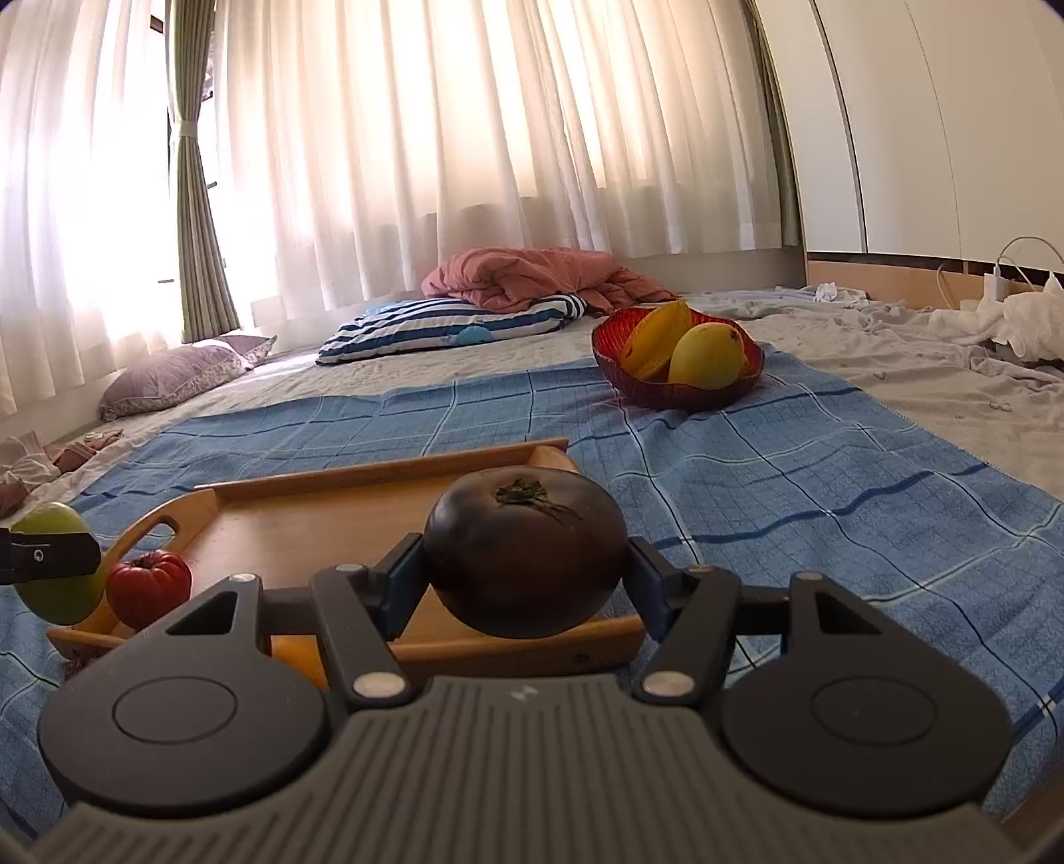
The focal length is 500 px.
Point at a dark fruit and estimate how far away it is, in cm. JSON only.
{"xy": [526, 550], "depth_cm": 11.5}
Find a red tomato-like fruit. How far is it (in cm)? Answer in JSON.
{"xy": [149, 586], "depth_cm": 22.2}
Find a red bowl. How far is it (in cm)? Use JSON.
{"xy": [611, 334], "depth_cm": 64.5}
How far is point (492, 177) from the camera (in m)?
1.603
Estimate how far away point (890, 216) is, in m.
0.968
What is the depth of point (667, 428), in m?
0.473
